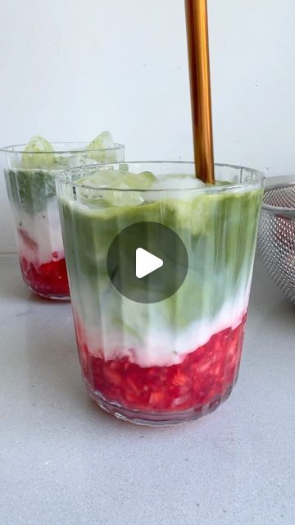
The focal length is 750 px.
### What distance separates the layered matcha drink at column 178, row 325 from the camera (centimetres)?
29.3 cm

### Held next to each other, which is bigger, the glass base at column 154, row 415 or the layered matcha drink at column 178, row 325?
the layered matcha drink

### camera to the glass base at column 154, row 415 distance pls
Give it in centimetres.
31.0 cm

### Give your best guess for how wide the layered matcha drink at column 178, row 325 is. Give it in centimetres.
7.1 cm

